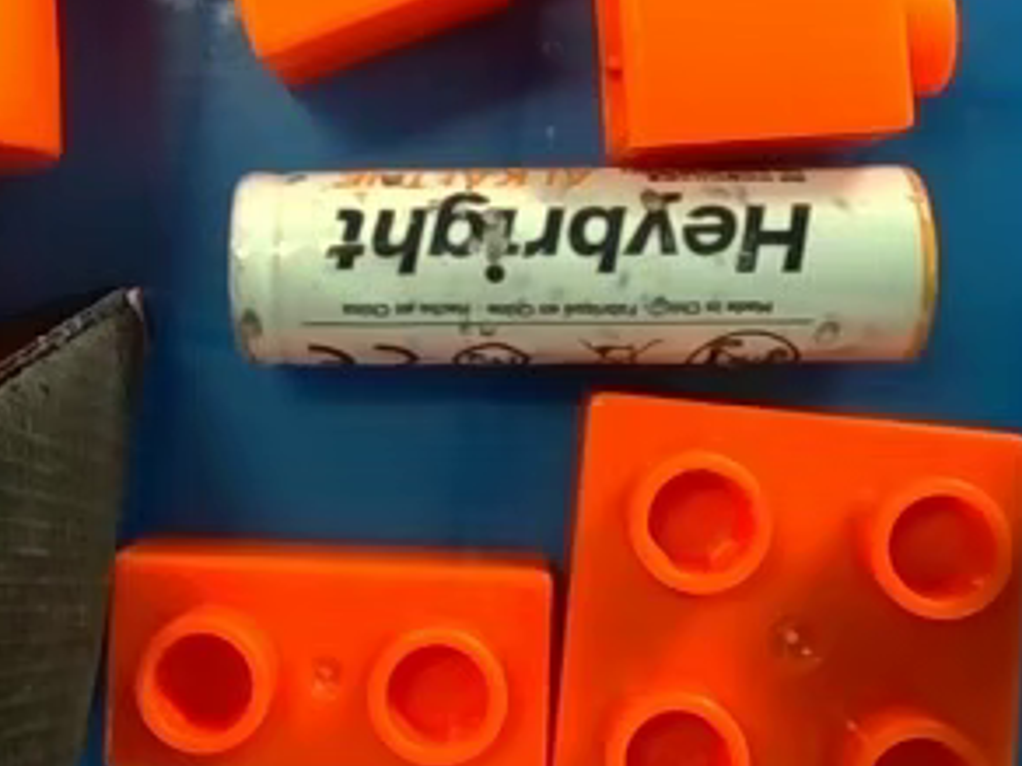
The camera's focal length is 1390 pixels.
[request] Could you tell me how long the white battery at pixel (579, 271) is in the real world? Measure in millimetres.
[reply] around 49 millimetres
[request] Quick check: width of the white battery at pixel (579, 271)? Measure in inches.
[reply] around 0.5 inches
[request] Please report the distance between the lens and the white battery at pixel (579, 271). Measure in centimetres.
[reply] around 9.6 centimetres
